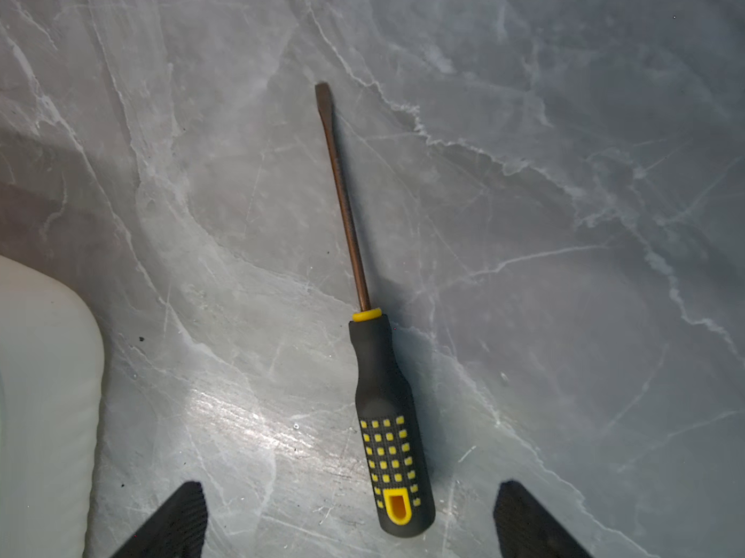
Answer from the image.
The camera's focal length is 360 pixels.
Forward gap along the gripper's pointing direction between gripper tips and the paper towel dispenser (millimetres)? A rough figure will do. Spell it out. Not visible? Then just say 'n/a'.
n/a
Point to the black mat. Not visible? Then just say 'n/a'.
n/a
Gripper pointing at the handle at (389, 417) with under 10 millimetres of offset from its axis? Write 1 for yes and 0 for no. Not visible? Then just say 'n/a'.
0
